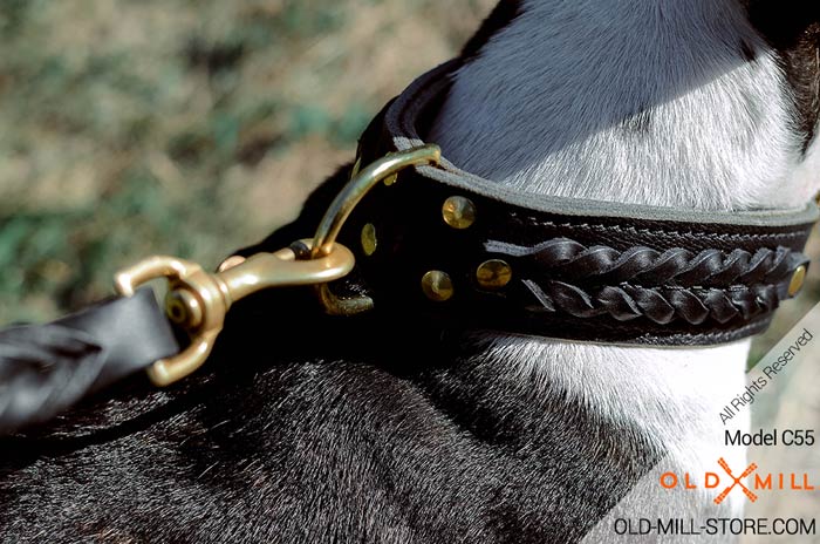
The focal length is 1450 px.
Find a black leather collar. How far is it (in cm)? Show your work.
Pixel: (562, 253)
Opposite edges: (355, 211), (787, 296)
Size in the image = √((787 − 355)² + (296 − 211)²) = 440 px
Actual size ≈ 13.5 cm
Depth = focal length × actual size ÷ size in the image = 1450 × 13.5 ÷ 440 = 44.5 cm
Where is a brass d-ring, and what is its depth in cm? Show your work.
Pixel: (350, 204)
Opposite edges: (319, 299), (398, 151)
Size in the image = √((398 − 319)² + (299 − 151)²) = 168 px
Actual size ≈ 5.0 cm
Depth = focal length × actual size ÷ size in the image = 1450 × 5.0 ÷ 168 = 43.2 cm
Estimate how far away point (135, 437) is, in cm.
45.5
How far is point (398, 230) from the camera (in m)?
0.450
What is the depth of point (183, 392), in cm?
46.7
